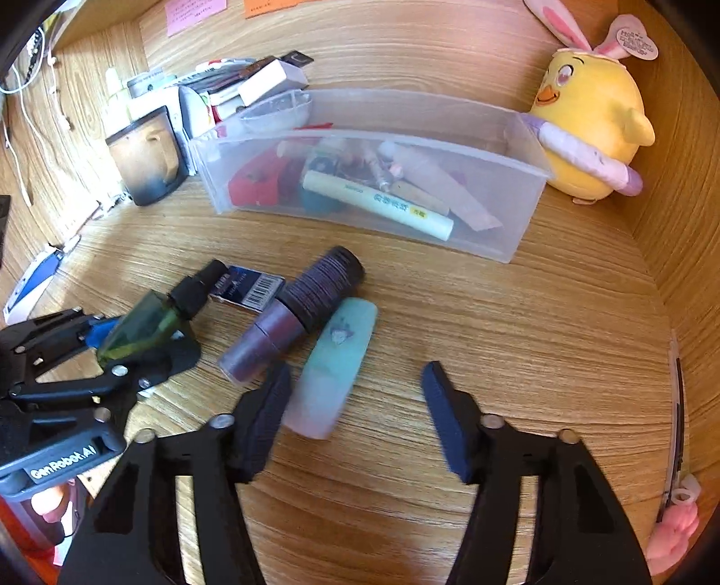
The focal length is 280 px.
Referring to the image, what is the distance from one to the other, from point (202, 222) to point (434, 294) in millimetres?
213

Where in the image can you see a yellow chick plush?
(590, 131)

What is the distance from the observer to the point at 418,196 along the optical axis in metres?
0.155

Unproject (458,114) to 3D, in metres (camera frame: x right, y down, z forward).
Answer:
(0.103, -0.184, 0.218)

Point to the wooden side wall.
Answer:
(684, 216)

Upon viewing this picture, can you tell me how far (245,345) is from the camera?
12.1cm

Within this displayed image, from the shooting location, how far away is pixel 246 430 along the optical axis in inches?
2.76

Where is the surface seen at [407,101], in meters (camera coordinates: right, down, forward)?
(0.053, -0.200, 0.226)

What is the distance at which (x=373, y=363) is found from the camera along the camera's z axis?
133mm

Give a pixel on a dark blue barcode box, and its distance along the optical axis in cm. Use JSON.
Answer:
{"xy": [250, 285], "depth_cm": 16.1}

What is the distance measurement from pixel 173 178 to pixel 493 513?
38.5cm

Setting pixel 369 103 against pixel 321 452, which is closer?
pixel 321 452

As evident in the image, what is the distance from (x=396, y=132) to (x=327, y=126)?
75 millimetres

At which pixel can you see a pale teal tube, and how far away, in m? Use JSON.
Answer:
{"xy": [333, 365], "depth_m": 0.119}

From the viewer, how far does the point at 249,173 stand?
0.183 metres

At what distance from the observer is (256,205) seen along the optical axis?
0.213 metres

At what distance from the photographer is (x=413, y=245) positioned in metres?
0.182

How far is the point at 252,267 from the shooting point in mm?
181

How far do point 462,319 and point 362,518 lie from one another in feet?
0.365

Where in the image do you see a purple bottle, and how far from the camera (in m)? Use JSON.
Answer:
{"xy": [293, 315], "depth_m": 0.126}

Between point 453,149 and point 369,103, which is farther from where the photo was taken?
point 369,103

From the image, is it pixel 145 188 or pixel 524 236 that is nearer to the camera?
pixel 524 236
